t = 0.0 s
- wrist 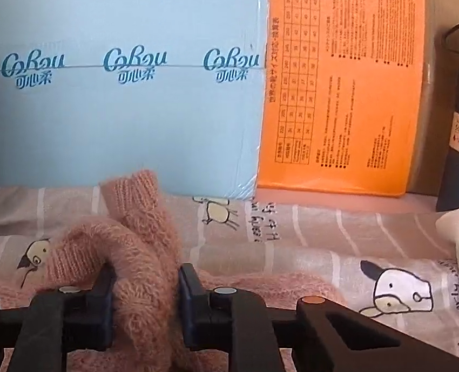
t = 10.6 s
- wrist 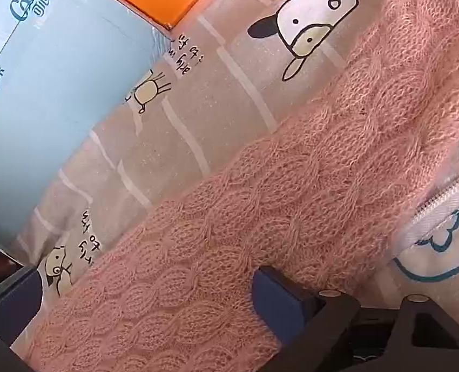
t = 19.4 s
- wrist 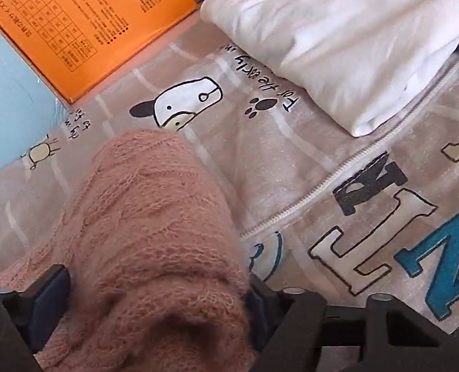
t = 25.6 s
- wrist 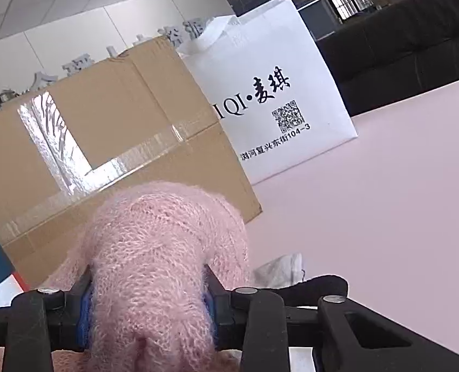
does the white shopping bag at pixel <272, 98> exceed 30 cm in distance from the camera Yes
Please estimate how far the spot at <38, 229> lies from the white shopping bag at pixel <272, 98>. Approximately 40.6 cm
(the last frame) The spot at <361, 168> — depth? Approximately 52.6 cm
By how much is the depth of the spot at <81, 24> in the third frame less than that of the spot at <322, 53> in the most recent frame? 129.3 cm
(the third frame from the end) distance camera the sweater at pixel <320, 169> Approximately 15.3 cm
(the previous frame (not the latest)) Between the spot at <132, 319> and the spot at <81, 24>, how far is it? Approximately 40.9 cm
